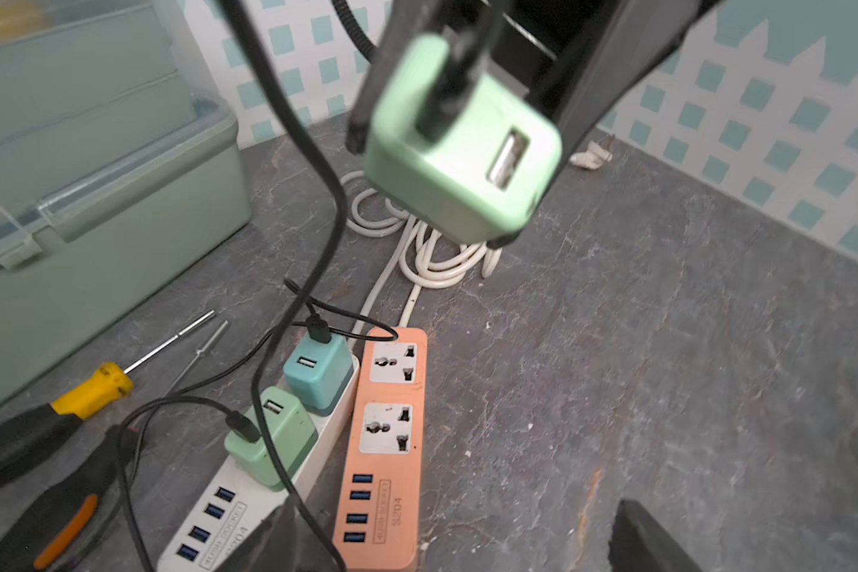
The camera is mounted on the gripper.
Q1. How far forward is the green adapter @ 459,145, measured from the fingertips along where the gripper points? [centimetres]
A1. ~2.8 centimetres

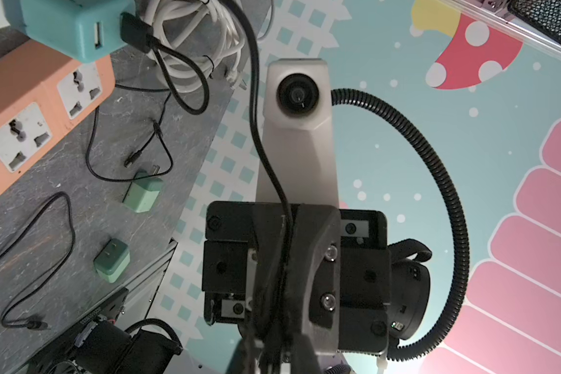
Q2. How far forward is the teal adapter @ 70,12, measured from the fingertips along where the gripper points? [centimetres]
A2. ~10.0 centimetres

